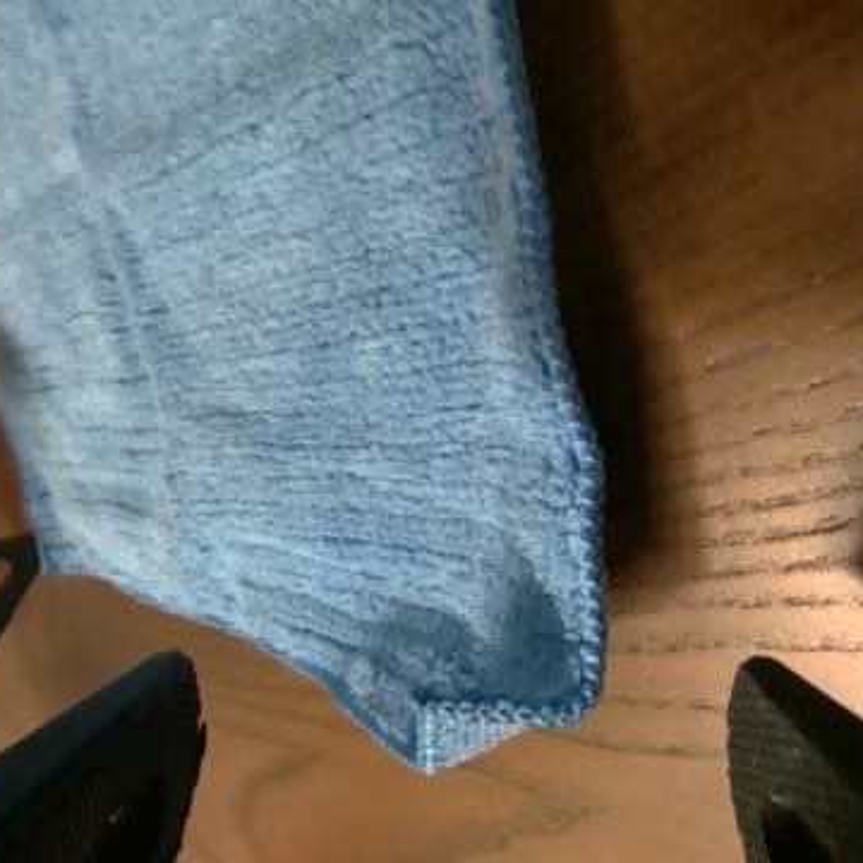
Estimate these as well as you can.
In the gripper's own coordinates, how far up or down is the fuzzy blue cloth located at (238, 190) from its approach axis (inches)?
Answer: Shift 1.9 in up.
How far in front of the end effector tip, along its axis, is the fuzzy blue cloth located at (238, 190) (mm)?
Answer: 93 mm forward.
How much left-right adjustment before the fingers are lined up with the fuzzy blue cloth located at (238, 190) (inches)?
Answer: Estimate: 1.8 in to the left.
